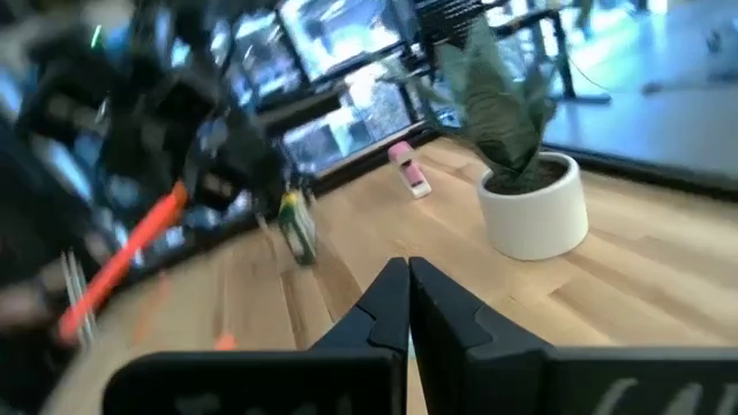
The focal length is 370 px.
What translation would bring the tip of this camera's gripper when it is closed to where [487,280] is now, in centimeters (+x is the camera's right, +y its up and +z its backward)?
(9.8, -5.1, -25.7)

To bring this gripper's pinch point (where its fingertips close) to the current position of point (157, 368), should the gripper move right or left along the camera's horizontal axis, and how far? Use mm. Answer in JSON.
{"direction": "left", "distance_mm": 31}

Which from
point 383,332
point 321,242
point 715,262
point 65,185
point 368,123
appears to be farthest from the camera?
point 368,123

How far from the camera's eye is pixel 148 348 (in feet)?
1.614

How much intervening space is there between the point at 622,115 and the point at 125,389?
117.75 inches

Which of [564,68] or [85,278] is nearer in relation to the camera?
[85,278]

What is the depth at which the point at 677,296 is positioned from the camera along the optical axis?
277mm

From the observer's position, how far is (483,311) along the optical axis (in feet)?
0.234

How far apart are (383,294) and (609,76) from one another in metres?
3.732

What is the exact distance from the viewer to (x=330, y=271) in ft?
1.613

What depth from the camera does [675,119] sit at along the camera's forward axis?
7.024 ft

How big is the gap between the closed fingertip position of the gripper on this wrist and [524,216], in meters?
0.267

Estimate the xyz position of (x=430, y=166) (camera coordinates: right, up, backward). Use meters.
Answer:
(0.099, 0.078, -0.683)

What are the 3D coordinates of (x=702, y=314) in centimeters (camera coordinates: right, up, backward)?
(22.7, -7.3, -25.8)

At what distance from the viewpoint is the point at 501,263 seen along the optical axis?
14.99 inches

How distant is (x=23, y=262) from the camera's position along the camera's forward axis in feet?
2.073

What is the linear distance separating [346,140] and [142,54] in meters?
3.516

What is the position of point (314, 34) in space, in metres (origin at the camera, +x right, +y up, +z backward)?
(-0.574, 1.635, -3.472)

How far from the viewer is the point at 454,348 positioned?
63 millimetres

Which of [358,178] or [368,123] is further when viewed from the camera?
[368,123]

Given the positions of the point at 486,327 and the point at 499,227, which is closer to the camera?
the point at 486,327

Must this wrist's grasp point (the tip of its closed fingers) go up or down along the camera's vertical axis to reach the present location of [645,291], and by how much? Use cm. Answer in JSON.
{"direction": "down", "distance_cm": 4.5}

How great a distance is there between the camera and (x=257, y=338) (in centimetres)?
42.3

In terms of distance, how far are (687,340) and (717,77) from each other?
2.992m

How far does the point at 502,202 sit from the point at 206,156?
0.271 m

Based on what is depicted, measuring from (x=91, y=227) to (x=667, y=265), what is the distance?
2.738ft

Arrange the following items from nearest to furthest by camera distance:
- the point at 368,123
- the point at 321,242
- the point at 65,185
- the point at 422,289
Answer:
the point at 422,289 < the point at 321,242 < the point at 65,185 < the point at 368,123
